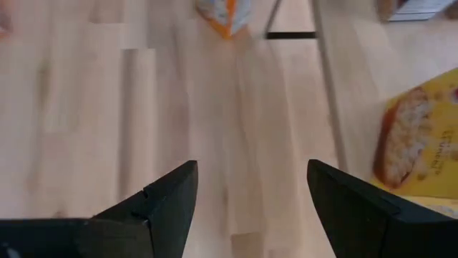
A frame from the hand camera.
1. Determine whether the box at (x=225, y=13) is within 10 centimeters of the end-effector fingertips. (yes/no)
no
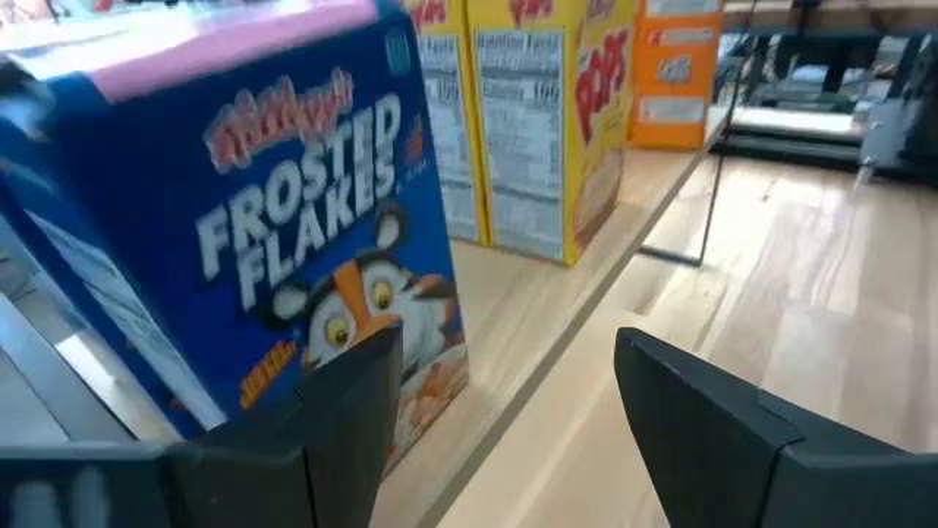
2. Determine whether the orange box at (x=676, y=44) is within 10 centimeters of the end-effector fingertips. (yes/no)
no
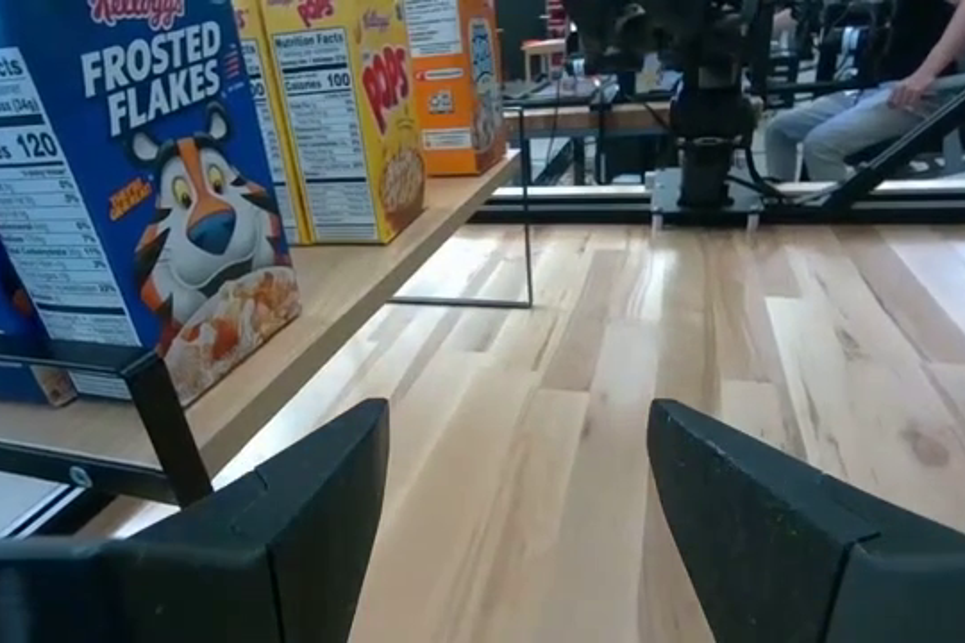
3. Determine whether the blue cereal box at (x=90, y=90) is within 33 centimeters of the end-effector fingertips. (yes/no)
yes
